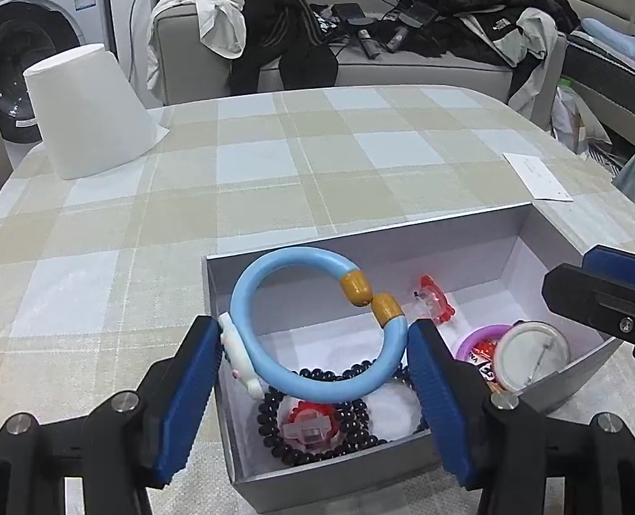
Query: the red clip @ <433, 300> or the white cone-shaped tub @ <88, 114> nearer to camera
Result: the red clip
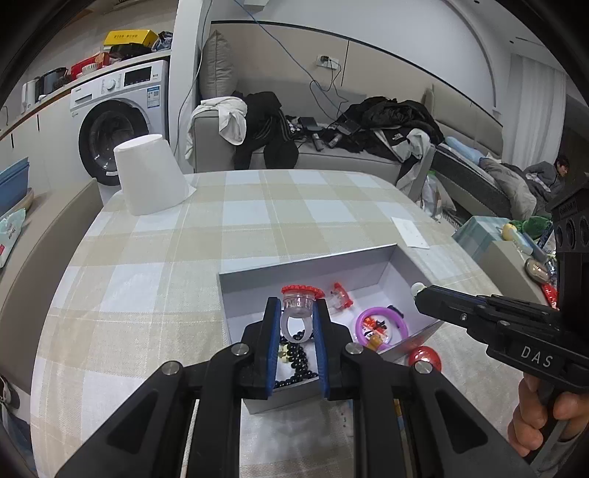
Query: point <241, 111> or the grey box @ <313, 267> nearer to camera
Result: the grey box @ <313, 267>
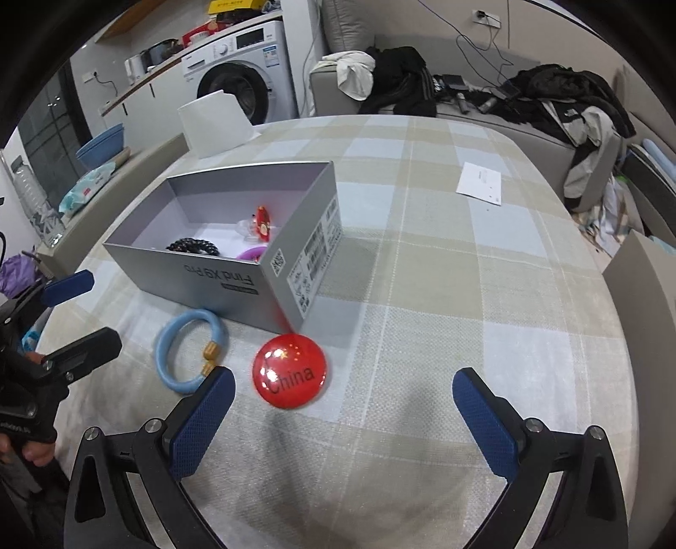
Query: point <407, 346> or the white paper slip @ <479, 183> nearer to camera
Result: point <407, 346>
